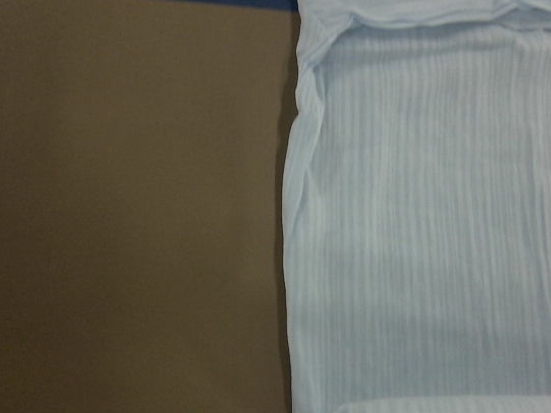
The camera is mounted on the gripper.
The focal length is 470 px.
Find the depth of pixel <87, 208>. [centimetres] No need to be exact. 25
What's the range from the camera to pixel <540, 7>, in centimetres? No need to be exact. 28
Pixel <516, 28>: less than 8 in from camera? no
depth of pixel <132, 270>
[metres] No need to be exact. 0.25
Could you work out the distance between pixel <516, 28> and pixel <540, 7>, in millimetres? 20
